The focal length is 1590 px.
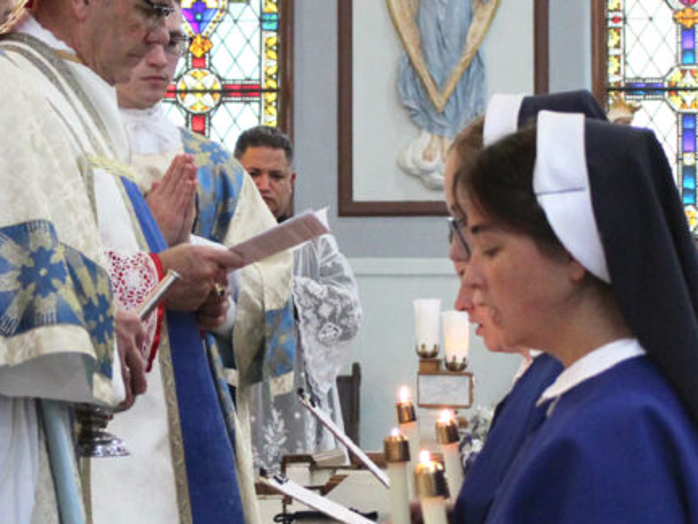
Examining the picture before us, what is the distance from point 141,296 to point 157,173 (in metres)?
1.47

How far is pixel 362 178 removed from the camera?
9.99 m

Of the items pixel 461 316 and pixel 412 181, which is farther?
pixel 412 181

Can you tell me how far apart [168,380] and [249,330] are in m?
0.67

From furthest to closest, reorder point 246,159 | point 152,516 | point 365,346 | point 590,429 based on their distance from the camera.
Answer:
point 365,346
point 246,159
point 152,516
point 590,429

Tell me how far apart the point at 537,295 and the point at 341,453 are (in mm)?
3065

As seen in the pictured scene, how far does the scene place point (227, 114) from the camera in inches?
404

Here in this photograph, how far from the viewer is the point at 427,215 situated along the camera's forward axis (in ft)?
32.7

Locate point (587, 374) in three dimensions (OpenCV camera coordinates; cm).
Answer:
(29, 14, 194)

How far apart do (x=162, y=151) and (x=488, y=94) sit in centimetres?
539

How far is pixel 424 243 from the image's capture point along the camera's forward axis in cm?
994

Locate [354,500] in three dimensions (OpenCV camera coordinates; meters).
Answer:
(0.01, 0.61, 4.04)

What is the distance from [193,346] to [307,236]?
53 cm

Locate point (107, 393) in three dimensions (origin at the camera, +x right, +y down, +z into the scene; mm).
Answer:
(-388, 212, 2550)

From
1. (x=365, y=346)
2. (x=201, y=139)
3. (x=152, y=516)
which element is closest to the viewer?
(x=152, y=516)

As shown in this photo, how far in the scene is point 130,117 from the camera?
4.88 metres

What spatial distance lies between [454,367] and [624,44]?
581 cm

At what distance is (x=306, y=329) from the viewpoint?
6353 mm

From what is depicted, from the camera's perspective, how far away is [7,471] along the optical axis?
2579mm

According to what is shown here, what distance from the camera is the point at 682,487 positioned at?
70.3 inches

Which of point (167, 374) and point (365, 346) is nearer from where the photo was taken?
point (167, 374)

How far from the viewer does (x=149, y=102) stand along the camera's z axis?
4.82 meters

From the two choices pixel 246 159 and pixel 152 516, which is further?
pixel 246 159
